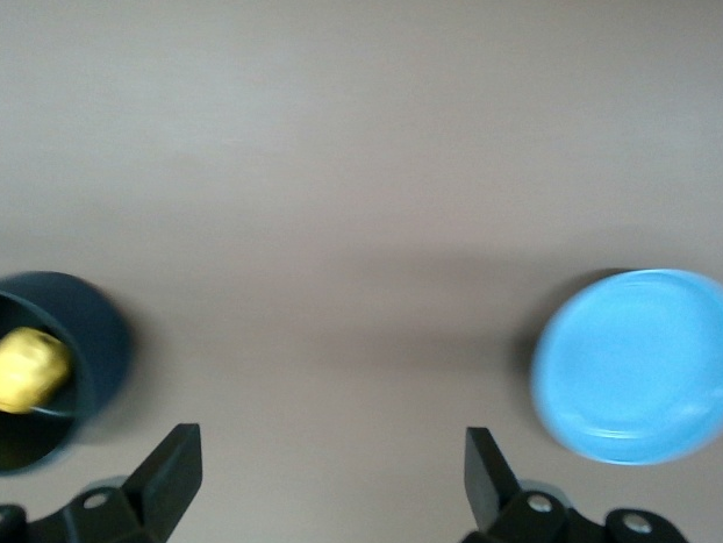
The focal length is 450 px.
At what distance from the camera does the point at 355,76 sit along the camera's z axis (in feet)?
1.299

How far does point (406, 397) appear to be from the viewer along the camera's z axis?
457 millimetres

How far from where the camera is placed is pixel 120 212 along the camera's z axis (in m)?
0.424

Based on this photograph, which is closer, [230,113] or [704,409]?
[230,113]

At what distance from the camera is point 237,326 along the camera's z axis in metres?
0.445

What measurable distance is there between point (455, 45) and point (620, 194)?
0.666ft

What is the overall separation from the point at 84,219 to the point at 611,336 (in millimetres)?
520

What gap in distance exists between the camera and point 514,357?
0.445m

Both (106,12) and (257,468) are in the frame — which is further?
(257,468)

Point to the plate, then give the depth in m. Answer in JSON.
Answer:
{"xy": [637, 366], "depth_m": 0.440}

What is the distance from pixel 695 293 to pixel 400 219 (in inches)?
11.37

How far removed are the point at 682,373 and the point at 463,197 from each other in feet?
0.929

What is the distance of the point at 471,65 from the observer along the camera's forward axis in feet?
1.286

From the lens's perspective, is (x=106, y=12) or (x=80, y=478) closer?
(x=106, y=12)

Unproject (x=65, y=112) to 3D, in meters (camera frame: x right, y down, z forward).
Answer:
(-0.268, -0.144, 0.407)

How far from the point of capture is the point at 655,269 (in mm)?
410

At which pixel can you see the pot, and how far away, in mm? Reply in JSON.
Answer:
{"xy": [99, 340], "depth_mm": 397}

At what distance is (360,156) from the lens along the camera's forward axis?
1.345 ft

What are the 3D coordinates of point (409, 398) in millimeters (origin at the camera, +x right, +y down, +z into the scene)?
(49, 129, 457)
